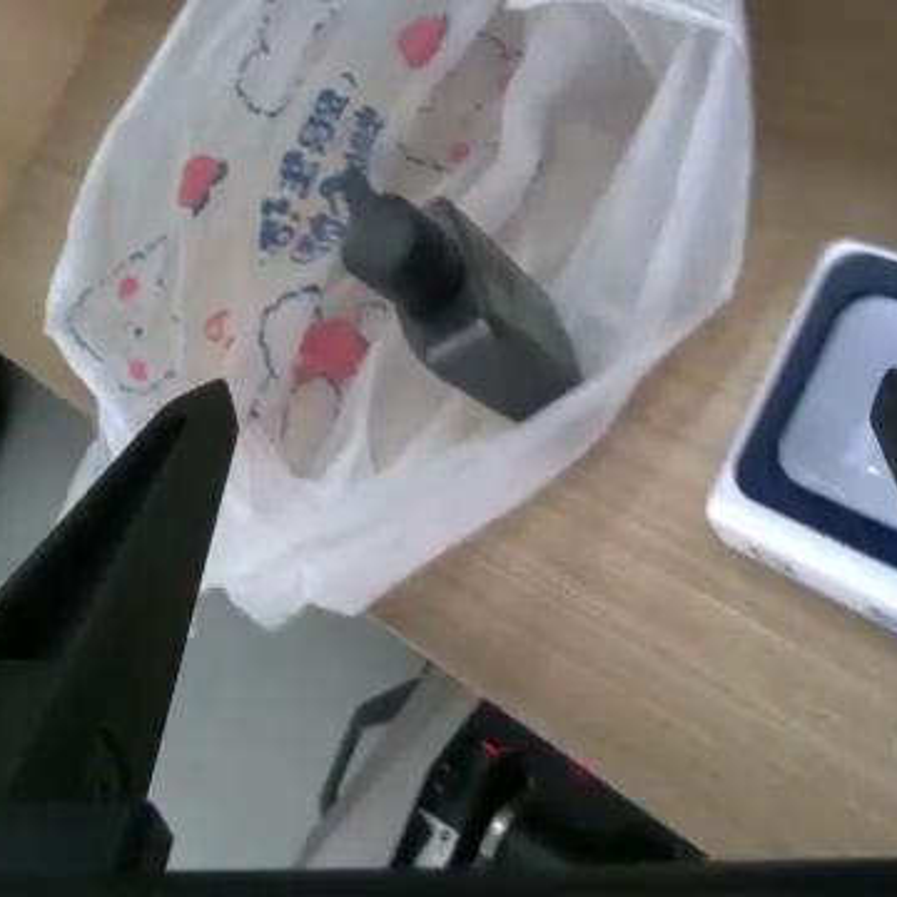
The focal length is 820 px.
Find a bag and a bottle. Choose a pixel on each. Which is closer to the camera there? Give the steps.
Bag: pixel (554, 113), depth ~ 40.5 cm
Bottle: pixel (482, 327), depth ~ 29.2 cm
Compare the depths: 29.2 < 40.5
Answer: bottle
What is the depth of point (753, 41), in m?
0.381
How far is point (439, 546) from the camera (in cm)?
33.4
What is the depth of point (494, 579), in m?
0.374
